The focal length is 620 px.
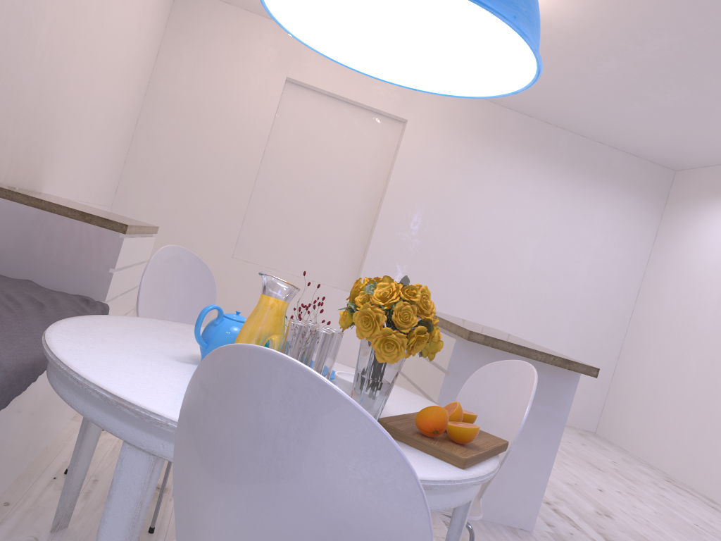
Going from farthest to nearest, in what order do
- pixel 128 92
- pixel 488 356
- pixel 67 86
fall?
pixel 128 92 > pixel 67 86 > pixel 488 356

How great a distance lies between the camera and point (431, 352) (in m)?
1.41

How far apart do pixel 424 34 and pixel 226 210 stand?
4613 mm

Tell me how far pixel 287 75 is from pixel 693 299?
436cm

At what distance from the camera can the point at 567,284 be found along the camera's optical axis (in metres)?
6.52

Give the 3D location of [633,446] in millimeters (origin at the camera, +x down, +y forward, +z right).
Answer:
(1713, 6064, 2650)

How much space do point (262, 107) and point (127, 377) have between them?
16.3 feet

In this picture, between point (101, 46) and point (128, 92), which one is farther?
point (128, 92)

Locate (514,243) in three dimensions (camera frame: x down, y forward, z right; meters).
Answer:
(-0.28, 6.39, 1.57)

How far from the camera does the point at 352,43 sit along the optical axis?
4.79ft

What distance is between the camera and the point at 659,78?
15.0 feet

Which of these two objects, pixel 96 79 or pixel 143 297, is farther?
pixel 96 79

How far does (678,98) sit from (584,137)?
5.32 ft

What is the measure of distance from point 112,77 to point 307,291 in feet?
8.40

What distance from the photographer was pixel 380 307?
4.36 ft

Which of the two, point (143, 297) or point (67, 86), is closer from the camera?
point (143, 297)

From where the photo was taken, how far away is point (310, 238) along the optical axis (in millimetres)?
6140

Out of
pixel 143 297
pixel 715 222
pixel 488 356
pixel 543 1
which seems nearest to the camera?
pixel 143 297

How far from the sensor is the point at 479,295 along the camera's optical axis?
20.8 feet

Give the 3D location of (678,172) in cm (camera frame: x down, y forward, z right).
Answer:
(-103, 662, 337)

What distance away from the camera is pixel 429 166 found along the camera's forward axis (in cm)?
618

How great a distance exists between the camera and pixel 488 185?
20.7ft

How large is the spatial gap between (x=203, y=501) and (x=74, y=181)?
4.04 metres
